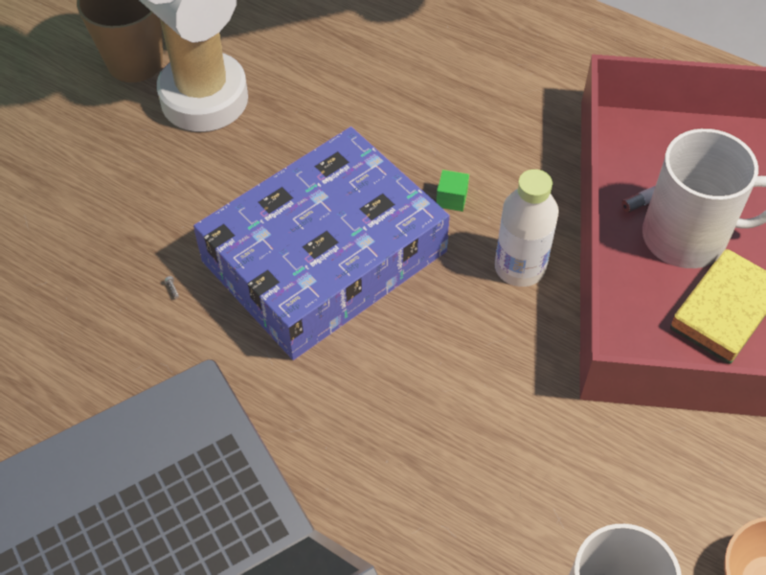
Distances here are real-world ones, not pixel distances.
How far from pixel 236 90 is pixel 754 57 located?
1.68 meters

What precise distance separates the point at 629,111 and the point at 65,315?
0.65 meters

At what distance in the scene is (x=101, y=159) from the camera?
3.885ft

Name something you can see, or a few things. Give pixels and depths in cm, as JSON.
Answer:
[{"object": "battery", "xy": [638, 199], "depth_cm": 113.1}, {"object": "sponge", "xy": [724, 307], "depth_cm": 104.4}]

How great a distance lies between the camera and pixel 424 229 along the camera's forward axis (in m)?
1.05

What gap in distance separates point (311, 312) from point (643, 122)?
460 mm

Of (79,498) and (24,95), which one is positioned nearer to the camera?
(79,498)

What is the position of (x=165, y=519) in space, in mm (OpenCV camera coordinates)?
(-189, 201, 942)

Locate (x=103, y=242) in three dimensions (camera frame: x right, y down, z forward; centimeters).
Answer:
(-28.8, -4.6, 112.2)

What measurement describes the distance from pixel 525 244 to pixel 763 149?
1.110 ft

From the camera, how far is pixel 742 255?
1108 mm

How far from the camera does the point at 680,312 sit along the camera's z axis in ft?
3.41

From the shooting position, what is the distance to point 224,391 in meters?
1.01

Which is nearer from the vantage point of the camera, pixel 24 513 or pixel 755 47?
pixel 24 513

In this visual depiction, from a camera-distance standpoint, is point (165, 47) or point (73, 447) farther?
point (165, 47)

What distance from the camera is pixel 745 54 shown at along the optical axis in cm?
250.0

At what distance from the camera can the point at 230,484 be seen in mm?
960

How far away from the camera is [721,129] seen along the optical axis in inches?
47.35
